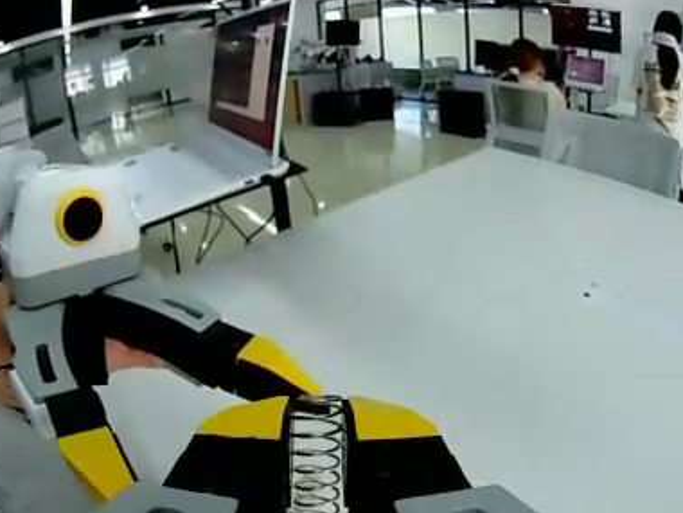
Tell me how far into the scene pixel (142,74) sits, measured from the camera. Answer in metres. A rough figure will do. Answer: 4.31 m
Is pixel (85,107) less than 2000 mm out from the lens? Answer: No
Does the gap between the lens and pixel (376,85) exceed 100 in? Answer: Yes
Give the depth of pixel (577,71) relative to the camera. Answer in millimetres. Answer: 2658 mm
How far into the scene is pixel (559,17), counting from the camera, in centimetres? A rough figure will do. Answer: 250 cm
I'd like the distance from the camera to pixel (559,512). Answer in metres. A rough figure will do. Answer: 0.23 m
